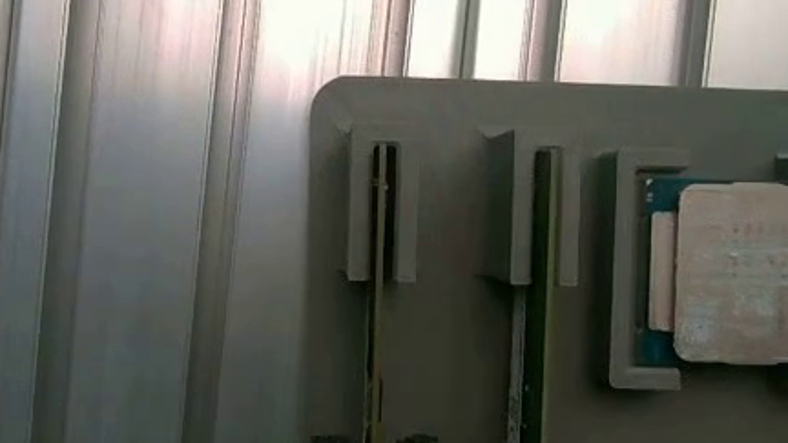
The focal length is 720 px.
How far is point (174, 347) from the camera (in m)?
0.19
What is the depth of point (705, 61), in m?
0.19
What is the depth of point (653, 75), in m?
0.19
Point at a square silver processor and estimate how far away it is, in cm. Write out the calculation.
Pixel: (759, 285)
Edges: (744, 363), (755, 184)
Apparent size = √((755 − 744)² + (363 − 184)²) = 179 px
Actual size ≈ 4.3 cm
Distance = focal length × actual size / apparent size = 720 × 4.3 / 179 = 17.3 cm
